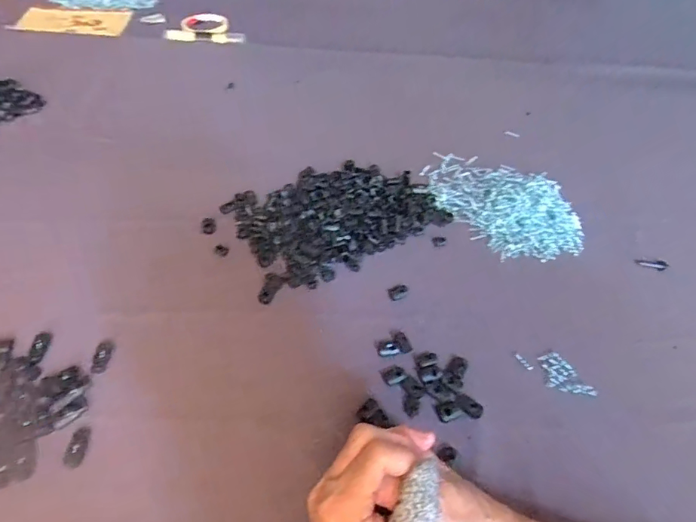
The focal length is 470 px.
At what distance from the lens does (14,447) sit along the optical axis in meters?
0.381

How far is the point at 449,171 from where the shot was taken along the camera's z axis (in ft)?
2.179

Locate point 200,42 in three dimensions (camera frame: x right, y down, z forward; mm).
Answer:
(-285, -421, 899)

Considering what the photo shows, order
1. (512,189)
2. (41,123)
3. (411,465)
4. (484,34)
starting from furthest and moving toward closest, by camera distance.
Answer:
(484,34) → (41,123) → (512,189) → (411,465)

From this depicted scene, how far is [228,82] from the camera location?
2.649 ft

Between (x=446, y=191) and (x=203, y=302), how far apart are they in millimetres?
345

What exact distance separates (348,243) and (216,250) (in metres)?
0.151

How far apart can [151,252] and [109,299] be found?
0.081 metres

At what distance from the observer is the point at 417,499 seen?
10.86 inches

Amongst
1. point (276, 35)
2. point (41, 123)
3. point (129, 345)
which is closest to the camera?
point (129, 345)

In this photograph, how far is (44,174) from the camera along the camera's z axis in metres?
0.641

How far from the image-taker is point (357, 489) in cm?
28.2

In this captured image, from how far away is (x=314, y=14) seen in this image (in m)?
1.493

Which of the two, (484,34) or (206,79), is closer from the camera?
(206,79)

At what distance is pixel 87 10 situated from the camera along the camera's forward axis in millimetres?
1011

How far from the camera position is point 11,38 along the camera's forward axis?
90.7 cm

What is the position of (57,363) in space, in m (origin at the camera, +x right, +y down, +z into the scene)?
(-0.269, 0.095, 0.432)

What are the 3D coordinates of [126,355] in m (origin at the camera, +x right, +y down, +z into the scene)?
(-0.210, 0.090, 0.443)

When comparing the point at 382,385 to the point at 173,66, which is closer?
the point at 382,385

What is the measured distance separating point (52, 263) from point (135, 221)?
10.7cm

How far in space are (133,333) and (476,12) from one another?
1.261 meters

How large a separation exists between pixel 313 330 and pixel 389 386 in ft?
0.309

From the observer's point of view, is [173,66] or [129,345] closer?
[129,345]
